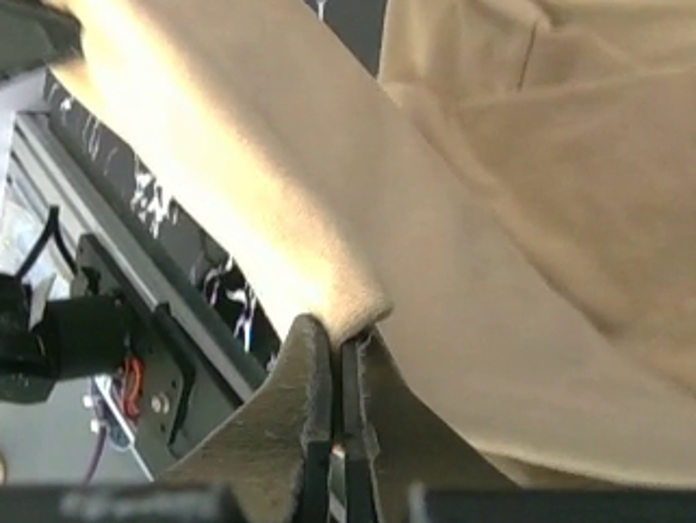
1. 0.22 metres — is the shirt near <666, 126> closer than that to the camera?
no
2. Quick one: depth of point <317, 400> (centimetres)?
10.4 centimetres
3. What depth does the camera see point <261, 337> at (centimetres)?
52.9 centimetres
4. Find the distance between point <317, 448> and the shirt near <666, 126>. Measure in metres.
0.259 metres
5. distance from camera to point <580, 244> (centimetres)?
34.2 centimetres
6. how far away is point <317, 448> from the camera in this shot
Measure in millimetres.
90 millimetres
